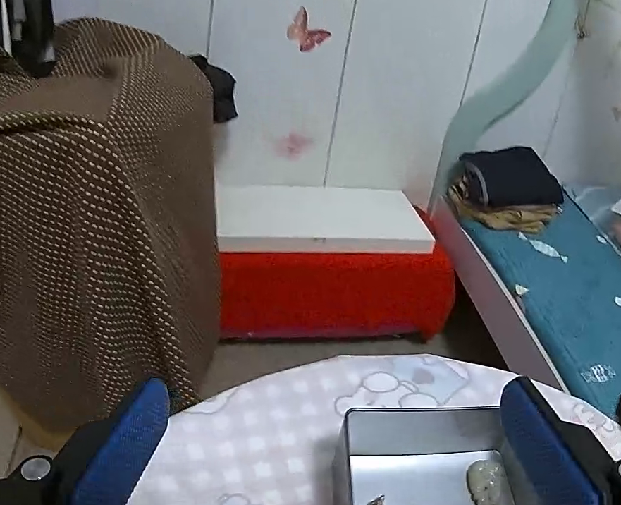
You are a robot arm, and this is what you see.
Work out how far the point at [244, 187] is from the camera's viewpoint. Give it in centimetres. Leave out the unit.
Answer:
132.5
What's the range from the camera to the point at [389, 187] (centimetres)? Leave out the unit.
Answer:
141.8
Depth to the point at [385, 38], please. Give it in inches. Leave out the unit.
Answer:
44.6
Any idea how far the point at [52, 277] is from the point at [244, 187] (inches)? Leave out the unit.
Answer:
32.3
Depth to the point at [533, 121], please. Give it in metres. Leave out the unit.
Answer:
1.304
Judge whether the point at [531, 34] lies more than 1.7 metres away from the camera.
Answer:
nope
